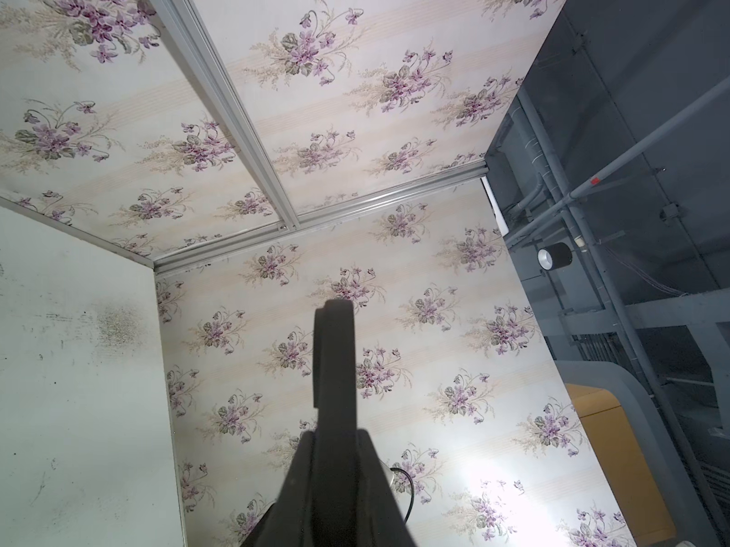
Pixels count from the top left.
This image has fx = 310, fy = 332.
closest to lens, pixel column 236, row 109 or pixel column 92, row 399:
Pixel column 236, row 109.
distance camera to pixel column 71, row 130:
40.5cm.
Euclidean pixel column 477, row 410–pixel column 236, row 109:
79.5cm.
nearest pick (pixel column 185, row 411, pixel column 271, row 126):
Pixel column 271, row 126.
